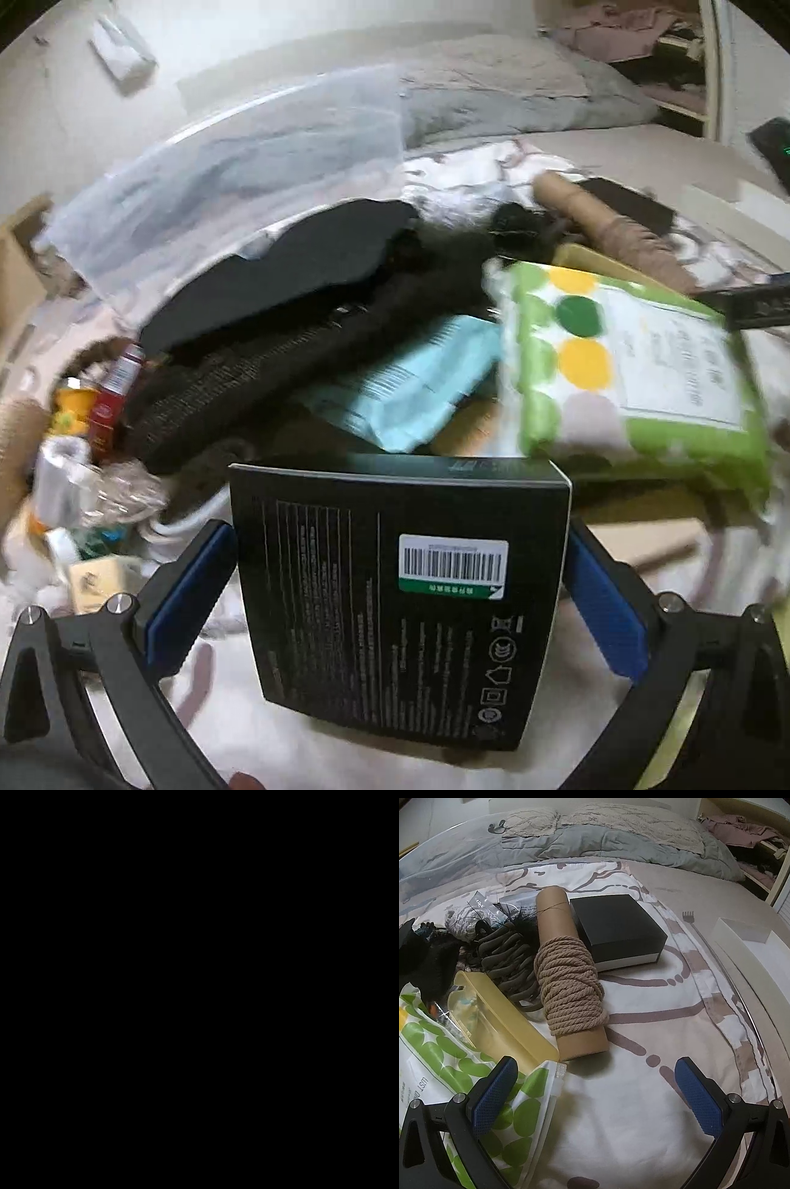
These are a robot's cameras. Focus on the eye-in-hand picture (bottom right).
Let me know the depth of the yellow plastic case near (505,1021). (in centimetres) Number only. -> 12.4
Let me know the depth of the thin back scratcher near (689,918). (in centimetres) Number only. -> 34.0
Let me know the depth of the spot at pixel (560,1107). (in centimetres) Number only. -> 12.5
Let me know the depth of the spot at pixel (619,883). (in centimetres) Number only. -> 35.7
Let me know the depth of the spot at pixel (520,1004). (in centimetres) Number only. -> 16.9
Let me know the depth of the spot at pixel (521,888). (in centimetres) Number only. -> 35.7
